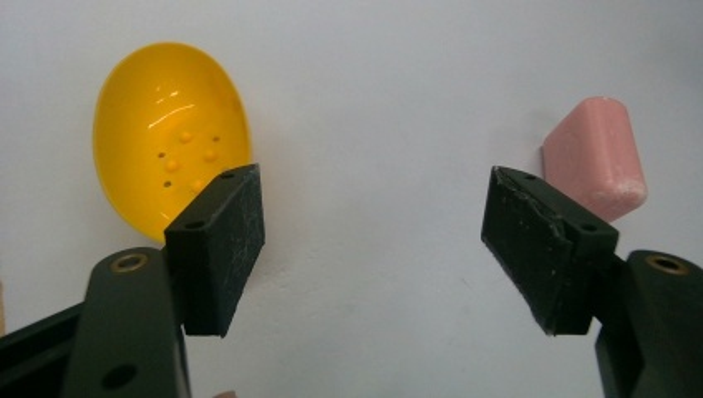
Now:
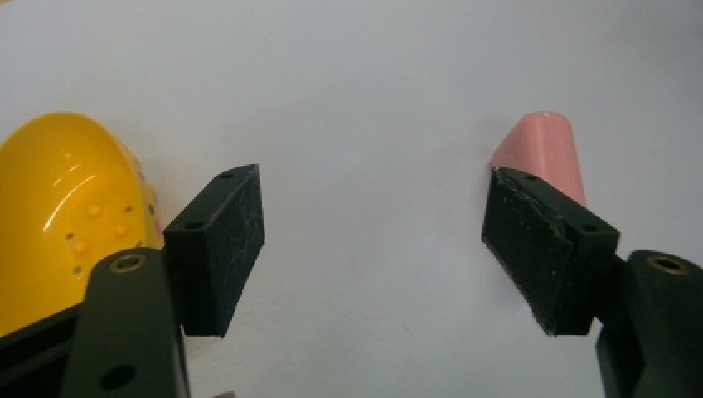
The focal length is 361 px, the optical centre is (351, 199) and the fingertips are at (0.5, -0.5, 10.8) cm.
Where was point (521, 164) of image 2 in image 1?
[576, 148]
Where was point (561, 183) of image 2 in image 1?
[618, 168]
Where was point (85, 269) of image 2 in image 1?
[174, 184]
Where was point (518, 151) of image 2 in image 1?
[574, 135]
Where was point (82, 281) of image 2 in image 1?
[171, 194]
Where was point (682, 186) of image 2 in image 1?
out of view
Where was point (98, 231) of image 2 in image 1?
[188, 153]
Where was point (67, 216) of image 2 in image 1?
[160, 138]
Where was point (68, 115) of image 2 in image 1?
[179, 45]
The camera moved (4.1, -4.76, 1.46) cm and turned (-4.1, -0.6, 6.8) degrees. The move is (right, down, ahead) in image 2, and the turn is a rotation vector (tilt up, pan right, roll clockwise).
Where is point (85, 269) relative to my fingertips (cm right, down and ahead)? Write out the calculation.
Same point in image 1: (174, 184)
Lens distortion: small
Without the rotation = (174, 184) rotated by (4.1, 0.6, -6.8) degrees = (176, 179)
Parallax in x = 176 - 85 = 91 px
Pixels from centre = 176 - 351 = -175 px
Depth = (focal length * move right - pixels from centre * move ahead) / parallax = (361 * 4.1 - (-175) * 1.46) / 91 = (1480.1 - (-255.5)) / 91 = 1735.6 / 91 = 19.1 cm
Right of the camera: about -14.3 cm
Down from the camera: about 3.8 cm
From the fingertips = (right, down, depth) - fingertips = (-14.3, 3.8, 19.1) - (0.5, -0.5, 10.8) = (-14.8, 4.3, 8.3) cm
Between the fingers? no
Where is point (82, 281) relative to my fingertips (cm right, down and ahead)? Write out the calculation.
Same point in image 1: (171, 194)
Lens distortion: small
Without the rotation = (171, 194) rotated by (4.1, 0.6, -6.8) degrees = (175, 189)
Parallax in x = 175 - 82 = 93 px
Pixels from centre = 175 - 351 = -176 px
Depth = (focal length * move right - pixels from centre * move ahead) / parallax = (361 * 4.1 - (-176) * 1.46) / 93 = (1480.1 - (-256.96)) / 93 = 1737.06 / 93 = 18.7 cm
Right of the camera: about -14.1 cm
Down from the camera: about 4.3 cm
From the fingertips = (right, down, depth) - fingertips = (-14.1, 4.3, 18.7) - (0.5, -0.5, 10.8) = (-14.6, 4.8, 7.9) cm
Between the fingers? no
